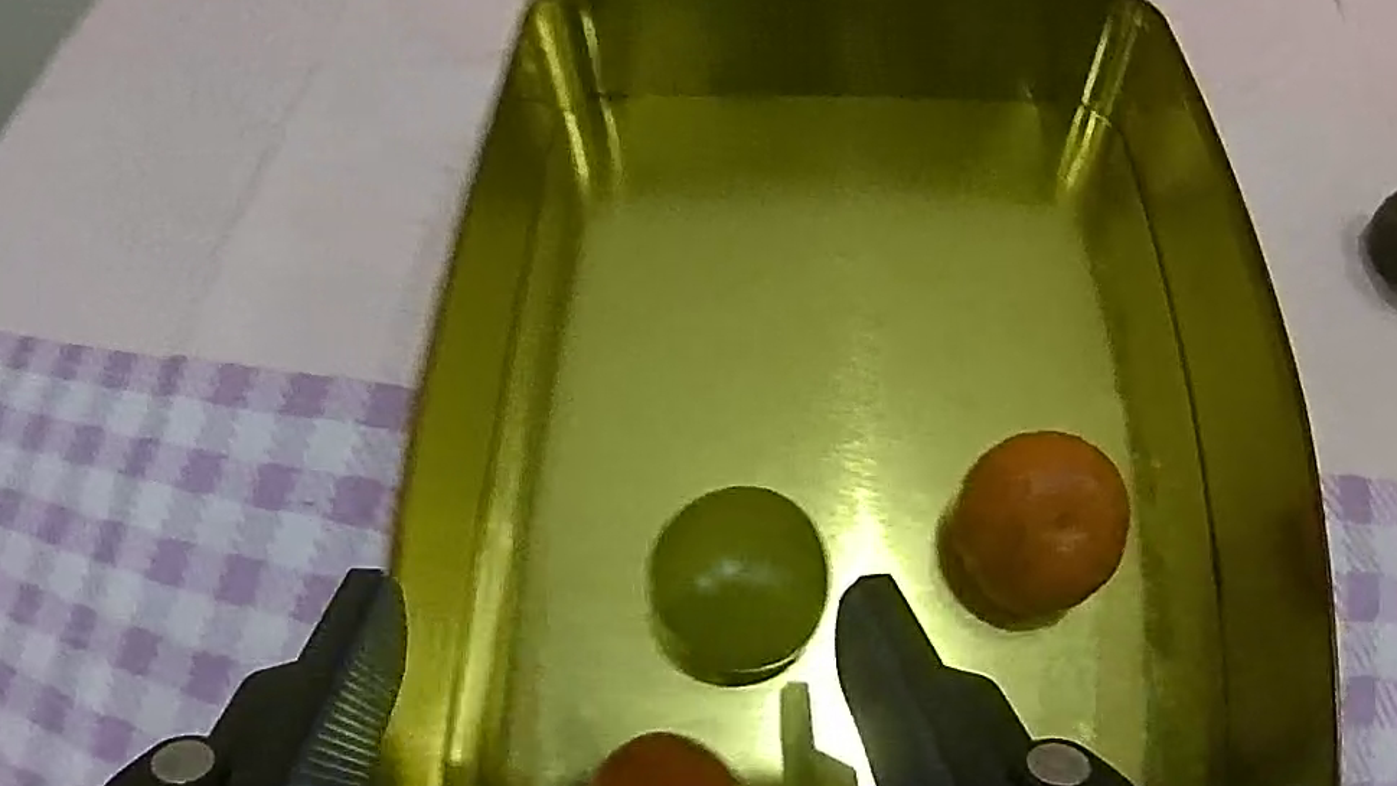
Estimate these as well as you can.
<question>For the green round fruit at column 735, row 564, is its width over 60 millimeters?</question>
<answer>No</answer>
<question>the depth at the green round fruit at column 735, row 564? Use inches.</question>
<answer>6.3 inches</answer>
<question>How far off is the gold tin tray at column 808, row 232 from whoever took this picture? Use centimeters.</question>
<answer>22.8 centimeters</answer>
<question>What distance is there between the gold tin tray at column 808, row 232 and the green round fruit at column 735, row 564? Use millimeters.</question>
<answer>102 millimeters</answer>
